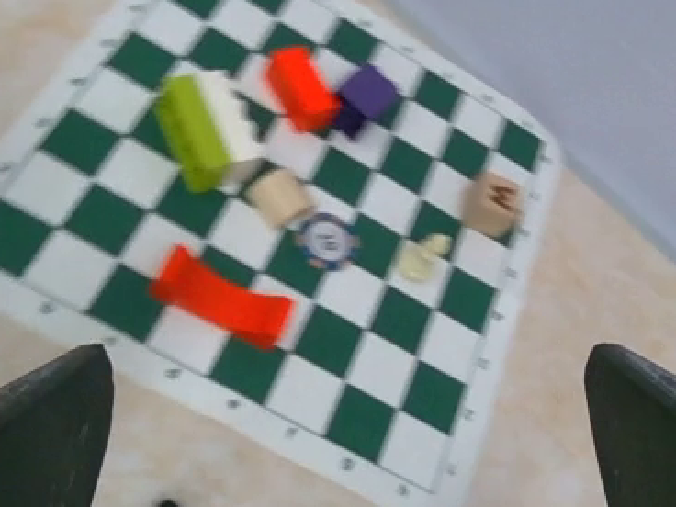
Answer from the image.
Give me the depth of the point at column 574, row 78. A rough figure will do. Approx. 59cm
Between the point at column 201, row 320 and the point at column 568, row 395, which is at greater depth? The point at column 568, row 395
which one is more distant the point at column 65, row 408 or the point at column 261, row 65 The point at column 261, row 65
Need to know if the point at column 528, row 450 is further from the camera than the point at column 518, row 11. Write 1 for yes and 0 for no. 0
